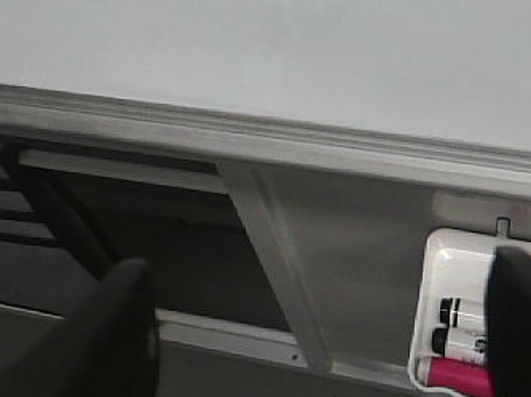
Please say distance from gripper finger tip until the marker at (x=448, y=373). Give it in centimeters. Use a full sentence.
The separation between the fingertips and the marker at (x=448, y=373) measures 29.8 cm.
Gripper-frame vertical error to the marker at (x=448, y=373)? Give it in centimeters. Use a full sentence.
In the gripper's frame, the vertical correction needed to align with the marker at (x=448, y=373) is 19.4 cm down.
